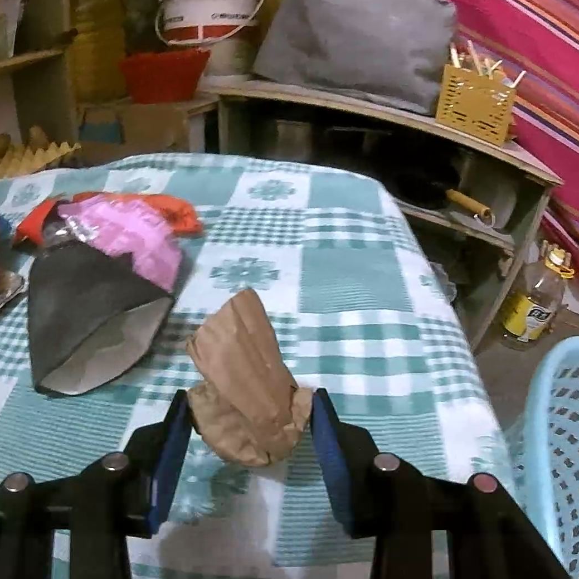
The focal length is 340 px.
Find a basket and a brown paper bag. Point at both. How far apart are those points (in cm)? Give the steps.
Basket: at (475, 103), depth ≈ 46.8 cm
Brown paper bag: at (249, 405), depth ≈ 10.2 cm
Gap across the image ≈ 60.9 cm
Depth gap = 46.8 - 10.2 = 36.6 cm
Distance = √(gap across the image² + depth gap²) = √(60.9² + 36.6²) = 71.1 cm
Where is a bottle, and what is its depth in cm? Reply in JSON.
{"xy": [534, 305], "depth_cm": 74.0}
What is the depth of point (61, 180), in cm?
37.4
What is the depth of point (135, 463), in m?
0.073
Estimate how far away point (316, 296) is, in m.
0.232
